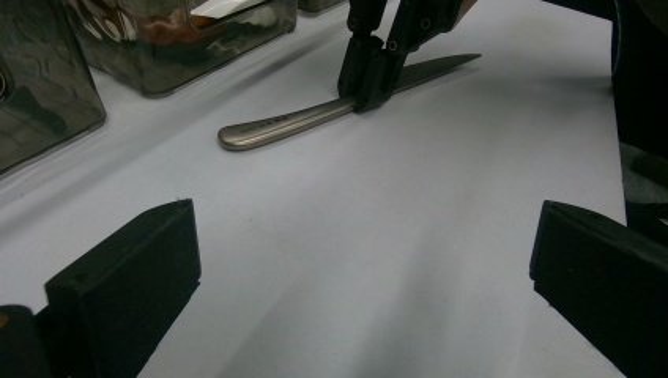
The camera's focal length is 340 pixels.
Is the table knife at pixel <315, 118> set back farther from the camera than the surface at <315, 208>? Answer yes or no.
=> yes
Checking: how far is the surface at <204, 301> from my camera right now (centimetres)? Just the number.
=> 12.7
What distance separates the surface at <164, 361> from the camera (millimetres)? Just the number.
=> 112
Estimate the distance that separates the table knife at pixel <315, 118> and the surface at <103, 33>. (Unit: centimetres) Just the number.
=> 12.4
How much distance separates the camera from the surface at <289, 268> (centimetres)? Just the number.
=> 14.1
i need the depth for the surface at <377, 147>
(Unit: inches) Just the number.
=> 7.9
